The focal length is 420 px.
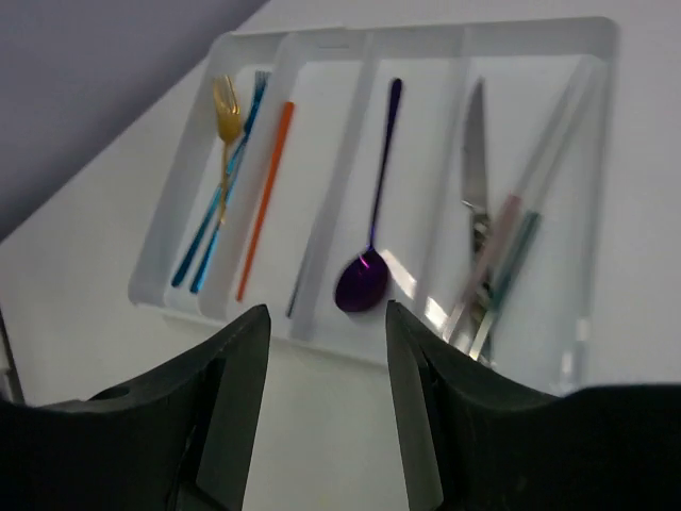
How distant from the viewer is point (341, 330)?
11.51 inches

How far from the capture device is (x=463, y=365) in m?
0.090

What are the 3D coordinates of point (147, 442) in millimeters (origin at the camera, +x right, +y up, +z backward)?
(-27, -25, -57)

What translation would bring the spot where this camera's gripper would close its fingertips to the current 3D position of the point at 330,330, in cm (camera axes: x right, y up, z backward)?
(-0.3, -3.1, -14.5)

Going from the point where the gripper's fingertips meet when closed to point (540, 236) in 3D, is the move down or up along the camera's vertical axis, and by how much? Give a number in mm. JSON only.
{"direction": "up", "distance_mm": 33}

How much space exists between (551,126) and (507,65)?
6.4 cm

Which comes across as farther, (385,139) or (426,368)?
(385,139)

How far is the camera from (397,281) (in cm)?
29.0

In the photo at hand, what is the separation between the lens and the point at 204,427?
0.079 metres

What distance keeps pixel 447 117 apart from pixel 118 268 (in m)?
0.312

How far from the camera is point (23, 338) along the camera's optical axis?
1.295 ft

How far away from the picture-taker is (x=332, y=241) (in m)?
0.314

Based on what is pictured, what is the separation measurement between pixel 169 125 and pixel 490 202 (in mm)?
312

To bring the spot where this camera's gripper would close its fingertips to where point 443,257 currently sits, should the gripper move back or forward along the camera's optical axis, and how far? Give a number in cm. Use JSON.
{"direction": "forward", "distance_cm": 13.3}

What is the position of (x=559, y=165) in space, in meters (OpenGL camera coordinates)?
(0.143, 0.061, -0.275)

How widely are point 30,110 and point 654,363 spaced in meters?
0.570

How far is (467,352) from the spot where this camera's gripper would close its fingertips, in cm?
13.8

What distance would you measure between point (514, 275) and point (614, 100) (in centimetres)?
14.0

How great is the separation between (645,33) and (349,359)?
0.301m

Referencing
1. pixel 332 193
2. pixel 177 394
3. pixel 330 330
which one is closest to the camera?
pixel 177 394

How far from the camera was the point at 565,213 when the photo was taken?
267 mm

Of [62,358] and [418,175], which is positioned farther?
[62,358]

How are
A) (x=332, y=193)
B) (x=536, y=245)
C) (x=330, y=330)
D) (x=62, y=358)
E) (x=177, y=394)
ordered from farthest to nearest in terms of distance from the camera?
1. (x=62, y=358)
2. (x=332, y=193)
3. (x=330, y=330)
4. (x=536, y=245)
5. (x=177, y=394)

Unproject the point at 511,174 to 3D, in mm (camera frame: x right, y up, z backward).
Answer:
(115, 58, -286)

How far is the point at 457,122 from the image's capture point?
1.013ft

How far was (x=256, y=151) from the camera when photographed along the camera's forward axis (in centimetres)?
35.2

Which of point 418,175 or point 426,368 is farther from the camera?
point 418,175
